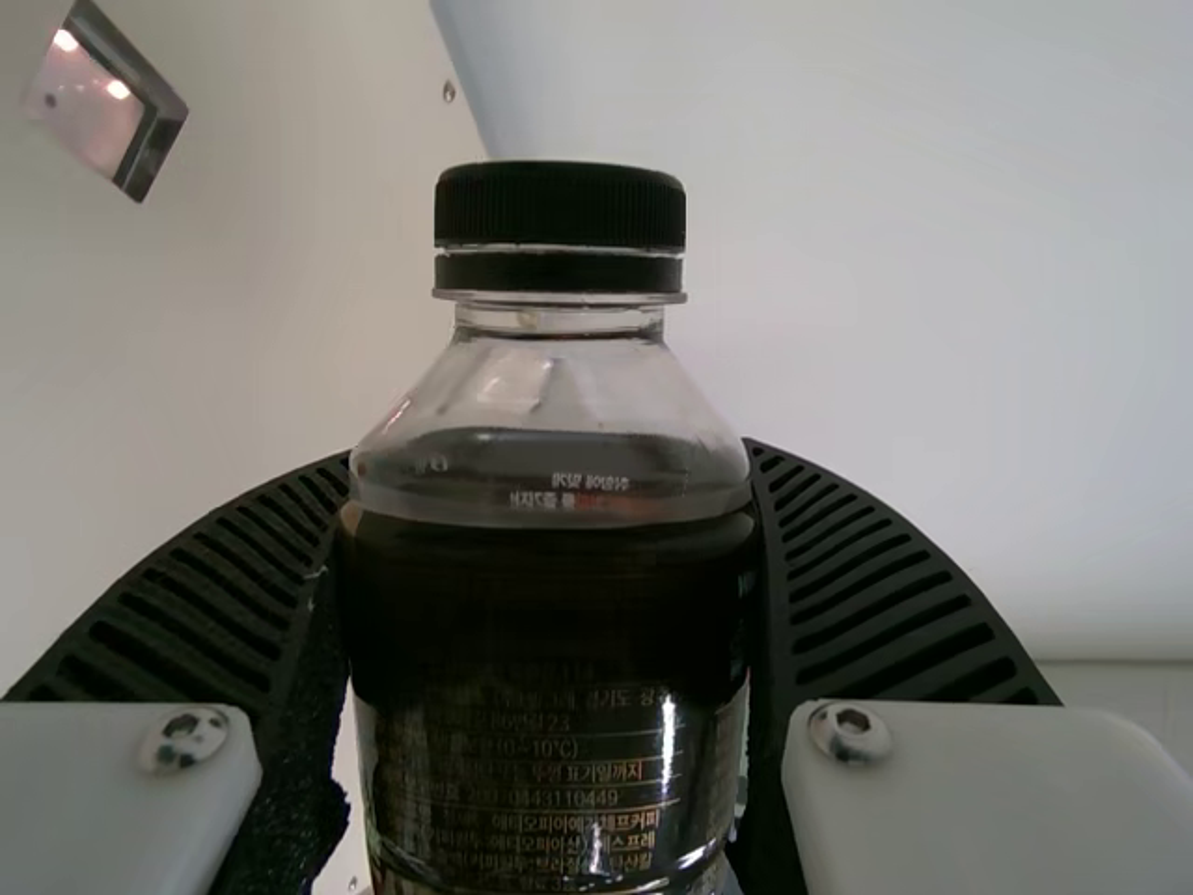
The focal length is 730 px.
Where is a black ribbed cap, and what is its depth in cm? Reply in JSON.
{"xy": [548, 204], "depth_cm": 9.6}
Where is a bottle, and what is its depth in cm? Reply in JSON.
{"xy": [545, 545], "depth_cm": 8.9}
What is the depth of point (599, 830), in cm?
9.4
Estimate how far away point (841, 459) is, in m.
0.86
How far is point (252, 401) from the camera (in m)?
0.42
